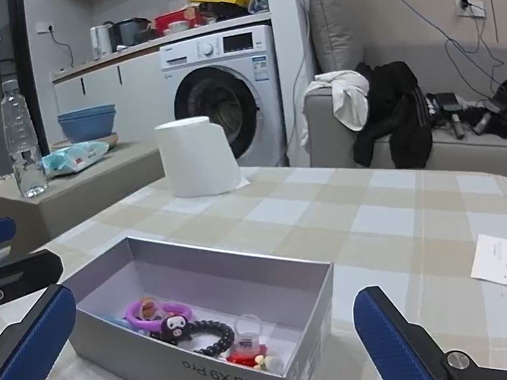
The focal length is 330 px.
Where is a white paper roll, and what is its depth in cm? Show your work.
Pixel: (199, 160)
Edges: (163, 166), (230, 149)
Size in pixels = sqrt((230 - 163)**2 + (166 - 149)**2) = 69 px
Actual size ~ 11.7 cm
Distance from the camera = focal length * actual size / size in pixels = 330 * 11.7 / 69 = 56.0 cm
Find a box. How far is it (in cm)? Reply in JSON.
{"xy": [223, 285], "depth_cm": 25.8}
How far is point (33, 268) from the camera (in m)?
0.143
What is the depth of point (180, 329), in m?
0.232
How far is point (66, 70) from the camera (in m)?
2.132
